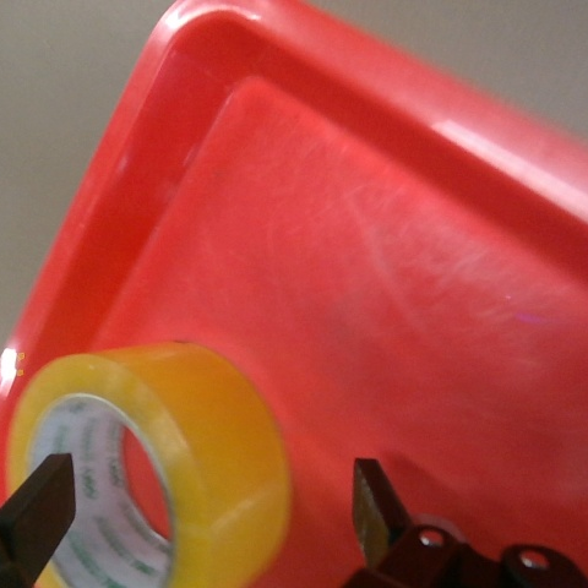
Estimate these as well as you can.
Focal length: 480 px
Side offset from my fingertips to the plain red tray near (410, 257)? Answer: Right by 6.5 centimetres
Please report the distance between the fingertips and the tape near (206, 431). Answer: 1.4 centimetres
